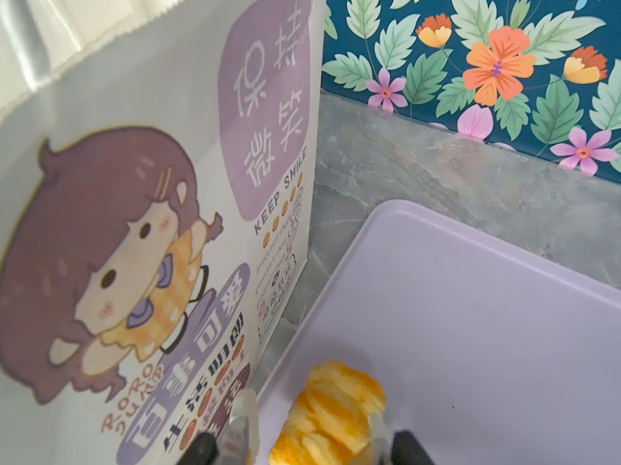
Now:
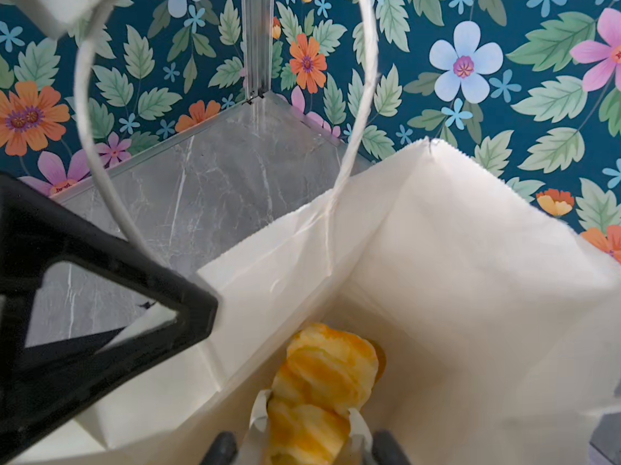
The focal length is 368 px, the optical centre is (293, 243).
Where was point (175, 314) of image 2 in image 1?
moved
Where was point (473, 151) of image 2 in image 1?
[346, 10]
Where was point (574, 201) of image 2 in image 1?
[451, 21]
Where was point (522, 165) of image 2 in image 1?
[393, 4]
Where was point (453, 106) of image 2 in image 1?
out of view
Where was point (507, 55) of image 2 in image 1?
out of view
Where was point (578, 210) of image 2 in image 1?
[457, 30]
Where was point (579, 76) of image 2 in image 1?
out of view
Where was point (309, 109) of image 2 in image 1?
hidden
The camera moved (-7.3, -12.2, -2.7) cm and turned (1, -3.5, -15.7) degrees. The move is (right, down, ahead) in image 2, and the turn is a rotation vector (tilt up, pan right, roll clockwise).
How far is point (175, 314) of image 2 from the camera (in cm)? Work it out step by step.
Same point in image 1: it moved, so can't triangulate
Depth ≈ 12.0 cm
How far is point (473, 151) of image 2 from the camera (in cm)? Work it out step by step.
Same point in image 1: (346, 10)
Lens distortion: small, but non-square pixels can throw off triangulation
Depth ≈ 48.9 cm
